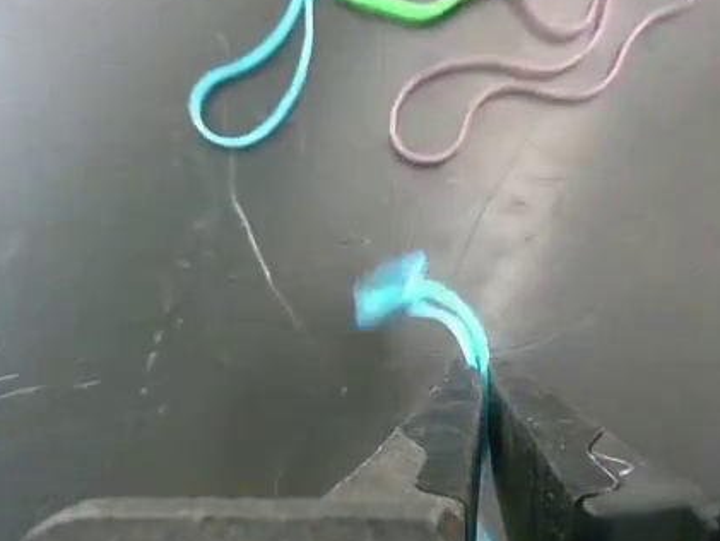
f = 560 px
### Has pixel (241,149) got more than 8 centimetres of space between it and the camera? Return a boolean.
true

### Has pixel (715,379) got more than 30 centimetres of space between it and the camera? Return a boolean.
false

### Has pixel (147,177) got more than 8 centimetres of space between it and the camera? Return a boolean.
true

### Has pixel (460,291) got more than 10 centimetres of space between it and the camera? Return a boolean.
true

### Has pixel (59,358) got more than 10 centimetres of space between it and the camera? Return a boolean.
true

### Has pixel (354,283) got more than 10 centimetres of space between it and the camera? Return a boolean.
true

